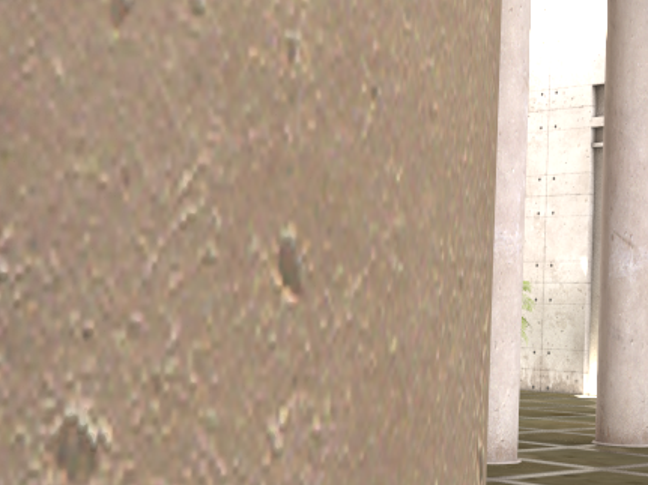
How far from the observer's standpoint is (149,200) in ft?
2.80

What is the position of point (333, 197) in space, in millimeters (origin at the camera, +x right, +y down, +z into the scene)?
(7, -31, 917)

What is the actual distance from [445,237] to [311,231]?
15 centimetres

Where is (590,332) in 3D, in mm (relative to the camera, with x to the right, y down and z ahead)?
(6274, 2133, 31051)

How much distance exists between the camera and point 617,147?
1813cm

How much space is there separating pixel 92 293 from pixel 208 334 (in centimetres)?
8

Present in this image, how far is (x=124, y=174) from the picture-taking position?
847 millimetres

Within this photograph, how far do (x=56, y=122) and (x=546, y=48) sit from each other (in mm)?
32387

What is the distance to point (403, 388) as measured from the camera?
3.17 ft

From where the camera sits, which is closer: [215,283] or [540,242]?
[215,283]

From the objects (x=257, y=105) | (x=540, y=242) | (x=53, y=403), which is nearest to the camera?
(x=53, y=403)

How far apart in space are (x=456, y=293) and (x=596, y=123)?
3083cm

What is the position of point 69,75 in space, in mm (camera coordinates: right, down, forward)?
(-156, -103, 843)

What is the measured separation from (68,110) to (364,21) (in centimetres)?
22

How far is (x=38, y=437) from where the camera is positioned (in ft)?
2.72

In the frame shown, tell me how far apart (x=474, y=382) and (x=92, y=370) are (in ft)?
1.17

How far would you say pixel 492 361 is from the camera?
49.9 ft

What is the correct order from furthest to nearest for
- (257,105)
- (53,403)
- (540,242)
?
(540,242) > (257,105) > (53,403)

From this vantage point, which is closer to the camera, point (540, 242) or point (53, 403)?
point (53, 403)

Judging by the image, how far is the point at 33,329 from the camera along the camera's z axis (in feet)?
2.73

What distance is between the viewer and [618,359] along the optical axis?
705 inches

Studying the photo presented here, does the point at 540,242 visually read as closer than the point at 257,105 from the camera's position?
No

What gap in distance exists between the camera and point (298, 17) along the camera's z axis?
2.97 ft
